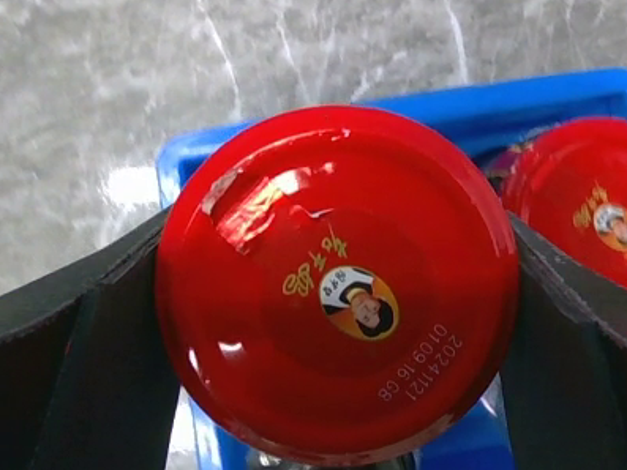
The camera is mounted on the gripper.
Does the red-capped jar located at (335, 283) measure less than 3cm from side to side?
no
